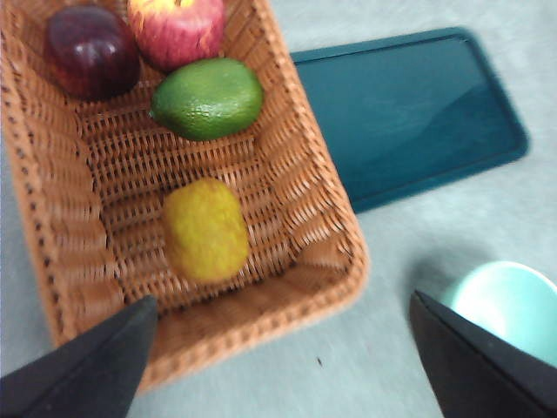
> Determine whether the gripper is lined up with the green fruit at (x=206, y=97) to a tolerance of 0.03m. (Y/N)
N.
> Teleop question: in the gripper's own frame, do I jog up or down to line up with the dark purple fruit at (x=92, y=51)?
Up.
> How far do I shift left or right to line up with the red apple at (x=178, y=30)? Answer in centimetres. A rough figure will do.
Left by 7cm.
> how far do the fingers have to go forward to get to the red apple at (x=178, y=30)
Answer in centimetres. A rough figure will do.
About 19cm.
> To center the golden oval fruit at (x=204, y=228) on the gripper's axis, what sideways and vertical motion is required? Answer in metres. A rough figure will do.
Left by 0.05m, then down by 0.03m.
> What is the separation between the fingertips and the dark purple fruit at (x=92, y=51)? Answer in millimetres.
About 229mm.
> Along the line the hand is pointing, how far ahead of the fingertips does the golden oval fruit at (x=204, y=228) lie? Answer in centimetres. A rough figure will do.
About 13cm.
